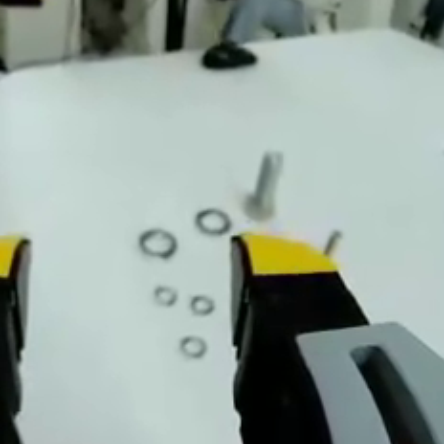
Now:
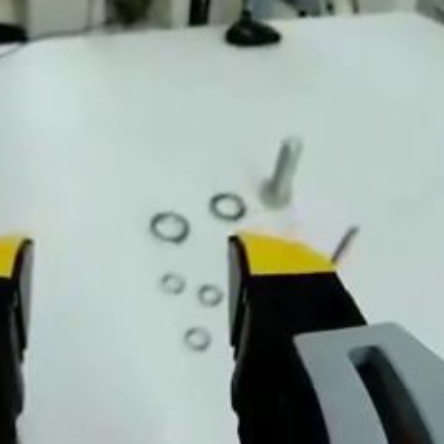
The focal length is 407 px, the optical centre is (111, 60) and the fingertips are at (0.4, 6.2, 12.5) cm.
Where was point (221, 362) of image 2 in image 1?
[218, 366]
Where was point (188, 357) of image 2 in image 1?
[183, 365]
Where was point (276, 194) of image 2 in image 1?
[260, 207]
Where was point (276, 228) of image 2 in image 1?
[271, 233]
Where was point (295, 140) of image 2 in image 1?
[276, 155]
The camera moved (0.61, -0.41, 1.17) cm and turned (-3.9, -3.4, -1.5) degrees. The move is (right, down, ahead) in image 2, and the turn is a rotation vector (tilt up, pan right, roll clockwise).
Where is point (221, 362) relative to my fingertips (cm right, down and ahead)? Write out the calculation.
Same point in image 1: (218, 366)
Lens distortion: too large to triangulate
Depth ≈ 20.3 cm
Right of the camera ≈ 7.1 cm
Down from the camera ≈ 19.6 cm
From the fingertips = (right, down, depth) - fingertips = (7.1, 19.6, 20.3) - (0.4, 6.2, 12.5) = (6.7, 13.4, 7.8) cm
If I closed now, would that point be between the fingertips? no
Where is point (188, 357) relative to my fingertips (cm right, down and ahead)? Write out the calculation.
Same point in image 1: (183, 365)
Lens distortion: too large to triangulate
Depth ≈ 20.9 cm
Right of the camera ≈ 5.0 cm
Down from the camera ≈ 19.3 cm
From the fingertips = (right, down, depth) - fingertips = (5.0, 19.3, 20.9) - (0.4, 6.2, 12.5) = (4.6, 13.1, 8.4) cm
If I closed now, would that point be between the fingertips? no
